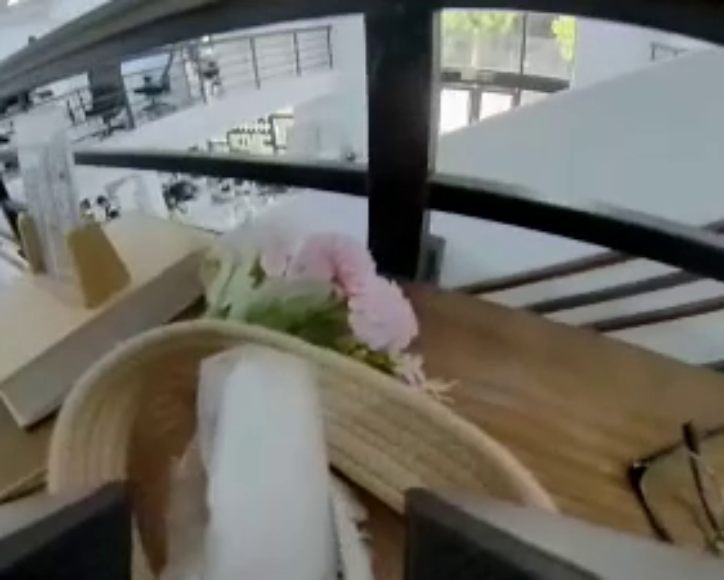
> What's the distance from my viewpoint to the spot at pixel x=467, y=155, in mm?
Around 1737 millimetres.
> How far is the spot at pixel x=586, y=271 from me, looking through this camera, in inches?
Around 67.8 inches.
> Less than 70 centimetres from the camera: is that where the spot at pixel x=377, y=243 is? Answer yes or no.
Yes.
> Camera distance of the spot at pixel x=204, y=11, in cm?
Around 31.3 centimetres.
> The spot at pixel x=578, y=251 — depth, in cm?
Around 172.3 centimetres.
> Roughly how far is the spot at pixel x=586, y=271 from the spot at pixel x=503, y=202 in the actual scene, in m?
Around 1.631 metres.
